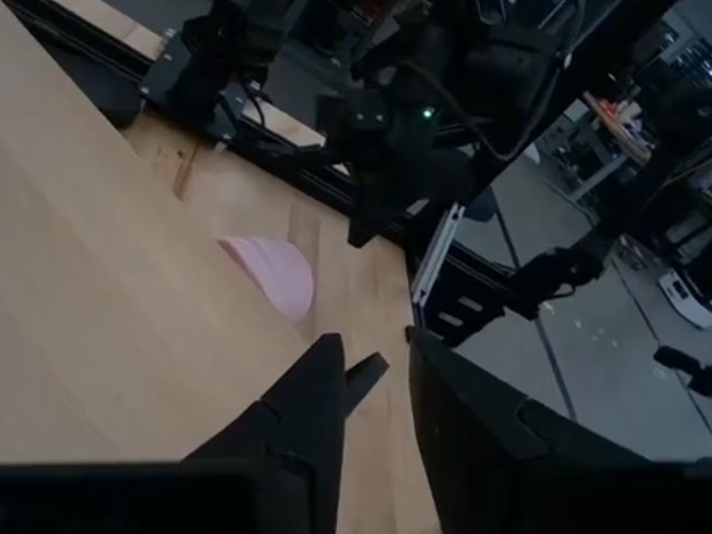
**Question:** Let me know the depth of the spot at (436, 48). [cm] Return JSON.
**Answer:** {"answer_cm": 44.6}

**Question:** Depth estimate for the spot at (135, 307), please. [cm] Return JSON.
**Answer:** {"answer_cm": 25.5}

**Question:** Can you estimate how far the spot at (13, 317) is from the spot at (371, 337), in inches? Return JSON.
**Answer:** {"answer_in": 16.9}

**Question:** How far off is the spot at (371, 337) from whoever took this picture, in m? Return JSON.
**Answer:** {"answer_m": 0.604}

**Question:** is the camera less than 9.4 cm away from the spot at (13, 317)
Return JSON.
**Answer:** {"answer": false}

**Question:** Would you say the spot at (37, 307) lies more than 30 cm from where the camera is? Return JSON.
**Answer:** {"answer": false}

